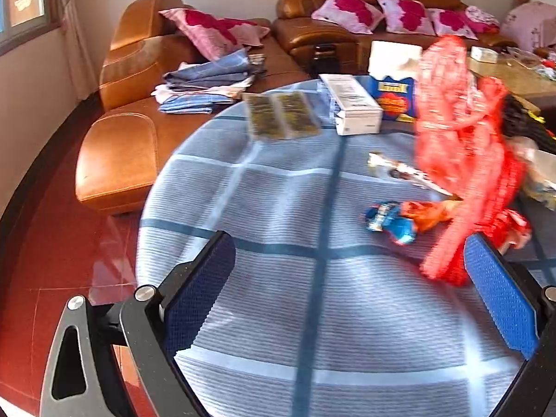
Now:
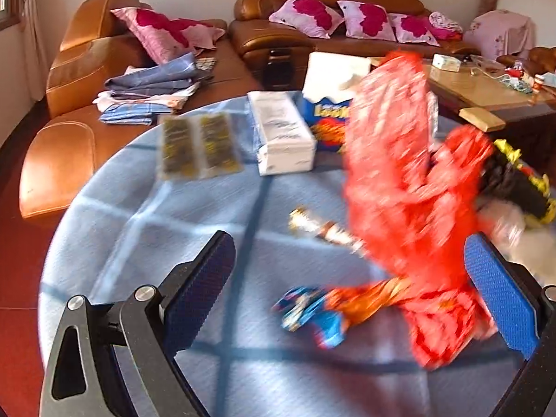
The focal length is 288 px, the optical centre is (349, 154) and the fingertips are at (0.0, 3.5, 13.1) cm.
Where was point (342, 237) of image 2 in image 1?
[409, 170]
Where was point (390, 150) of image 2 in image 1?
[445, 95]
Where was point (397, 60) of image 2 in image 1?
[445, 40]
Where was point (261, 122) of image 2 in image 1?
[336, 95]
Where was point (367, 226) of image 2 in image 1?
[430, 150]
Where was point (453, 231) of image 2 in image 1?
[488, 147]
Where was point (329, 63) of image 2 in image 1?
[389, 48]
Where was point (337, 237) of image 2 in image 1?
[405, 169]
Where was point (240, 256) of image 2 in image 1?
[330, 189]
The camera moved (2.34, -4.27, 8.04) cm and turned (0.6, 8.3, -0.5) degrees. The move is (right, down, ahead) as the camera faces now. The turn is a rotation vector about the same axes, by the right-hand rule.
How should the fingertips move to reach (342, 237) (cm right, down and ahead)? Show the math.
In image 1: (409, 170)
Lens distortion: small
Corrected for the turn = (409, 170) rotated by (-0.6, -8.3, 0.5) degrees = (366, 173)
Shift in y = 173 − 237 = -64 px
Pixels from centre = 173 − 154 = 19 px
Depth = (focal length × move down − pixels from centre × move ahead) ÷ shift = (288 × (-4.27) − 19 × 8.04) ÷ (-64) = (-1229.76 − 152.76) ÷ (-64) = -1382.52 ÷ (-64) = 21.6 cm
Right of the camera ≈ -0.5 cm
Down from the camera ≈ 6.5 cm
Offset = (right, down, depth) − fingertips = (-0.5, 6.5, 21.6) − (0.0, 3.5, 13.1) = (-0.5, 3.0, 8.5) cm
Between the fingers? no
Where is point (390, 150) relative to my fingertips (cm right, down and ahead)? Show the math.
In image 1: (445, 95)
Lens distortion: too large to triangulate
Depth by eye ≈ 15.3 cm
Right of the camera = (x − centre x) × depth ÷ focal length = (390 − 349) × 15.3 ÷ 288 = 2.2 cm
Down from the camera = (y − centre y) × depth ÷ focal length = (150 − 154) × 15.3 ÷ 288 = -0.2 cm
Offset = (right, down, depth) − fingertips = (2.2, -0.2, 15.3) − (0.0, 3.5, 13.1) = (2.2, -3.7, 2.2) cm
Between the fingers? no
